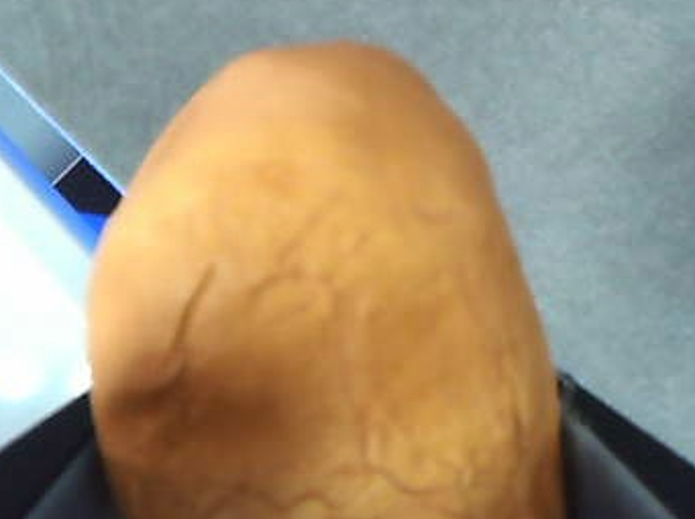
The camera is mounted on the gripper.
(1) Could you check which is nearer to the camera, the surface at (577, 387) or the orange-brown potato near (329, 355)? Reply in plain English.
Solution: That's the orange-brown potato near (329, 355).
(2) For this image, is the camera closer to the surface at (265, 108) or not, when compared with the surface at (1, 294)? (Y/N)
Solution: Y
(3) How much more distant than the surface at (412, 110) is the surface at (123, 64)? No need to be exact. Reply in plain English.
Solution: Roughly 24 cm farther from the camera.
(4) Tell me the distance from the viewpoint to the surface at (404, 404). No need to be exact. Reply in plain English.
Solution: Estimated at 9 cm.
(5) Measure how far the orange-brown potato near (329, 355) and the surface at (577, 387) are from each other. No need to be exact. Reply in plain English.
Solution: The distance is about 5 cm.
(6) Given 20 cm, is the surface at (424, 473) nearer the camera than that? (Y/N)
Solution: Y
